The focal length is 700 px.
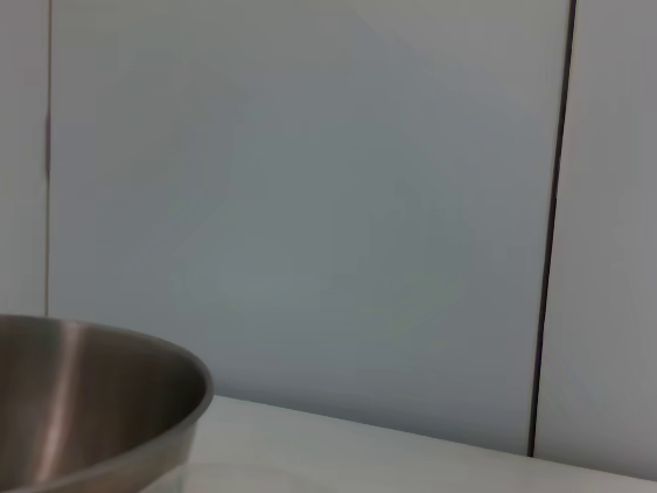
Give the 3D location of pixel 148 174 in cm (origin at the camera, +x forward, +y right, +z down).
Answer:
(55.1, -14.0, -5.6)

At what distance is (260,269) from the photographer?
0.52 m

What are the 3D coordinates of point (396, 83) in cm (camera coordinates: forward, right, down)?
(47.0, 4.5, -10.8)

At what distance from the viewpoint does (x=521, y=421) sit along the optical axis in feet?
1.51

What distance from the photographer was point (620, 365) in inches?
17.05

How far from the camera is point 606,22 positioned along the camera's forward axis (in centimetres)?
41.8

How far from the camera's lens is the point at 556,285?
1.453ft

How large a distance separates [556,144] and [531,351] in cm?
13.1

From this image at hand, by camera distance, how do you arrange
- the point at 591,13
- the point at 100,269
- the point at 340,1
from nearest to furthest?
the point at 591,13 < the point at 340,1 < the point at 100,269

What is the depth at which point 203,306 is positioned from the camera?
543 mm

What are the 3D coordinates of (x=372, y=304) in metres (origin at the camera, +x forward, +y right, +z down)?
(0.490, 0.031, 0.040)

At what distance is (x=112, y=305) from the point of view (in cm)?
57.5

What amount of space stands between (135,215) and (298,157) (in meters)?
0.15

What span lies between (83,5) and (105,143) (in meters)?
0.11

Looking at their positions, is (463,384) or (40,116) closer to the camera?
(463,384)

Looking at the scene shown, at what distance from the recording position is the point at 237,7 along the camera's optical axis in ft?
1.67

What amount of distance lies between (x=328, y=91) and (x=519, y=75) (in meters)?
0.13

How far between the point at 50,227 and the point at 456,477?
0.39 meters

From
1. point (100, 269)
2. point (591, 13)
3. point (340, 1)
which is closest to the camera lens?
point (591, 13)

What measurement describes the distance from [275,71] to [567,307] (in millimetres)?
254

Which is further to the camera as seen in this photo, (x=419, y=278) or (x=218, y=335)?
(x=218, y=335)

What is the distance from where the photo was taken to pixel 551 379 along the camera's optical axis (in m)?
0.45

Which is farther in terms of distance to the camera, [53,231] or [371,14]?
[53,231]
